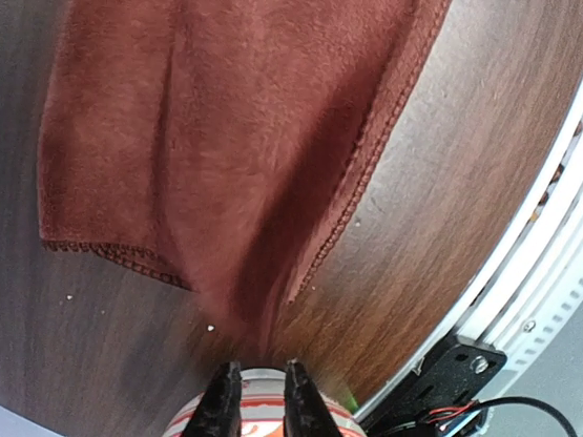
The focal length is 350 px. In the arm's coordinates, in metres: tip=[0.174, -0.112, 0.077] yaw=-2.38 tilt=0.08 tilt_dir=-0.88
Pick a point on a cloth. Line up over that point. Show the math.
Cloth: pixel (235, 71)
Where the gripper would land: (260, 258)
Offset right in the image: about -0.009 m
Offset up in the image: about 0.082 m
Image right, in the arm's axes = (cos(yaw), sin(yaw)) = (cos(-2.38), sin(-2.38)) = (-0.724, -0.690)
Image up, in the arm's axes = (-sin(yaw), cos(yaw)) = (0.690, -0.724)
Move = offset right * image right + offset up * image up = -0.009 * (-0.724, -0.690) + 0.082 * (0.690, -0.724) = (0.063, -0.053) m
New position = tip + move = (0.174, -0.112) + (0.063, -0.053) = (0.237, -0.165) m
Length of the move = sqrt(0.063^2 + (-0.053)^2) = 0.082 m
Already lined up (within 0.02 m)? 0.082 >= 0.02, so no
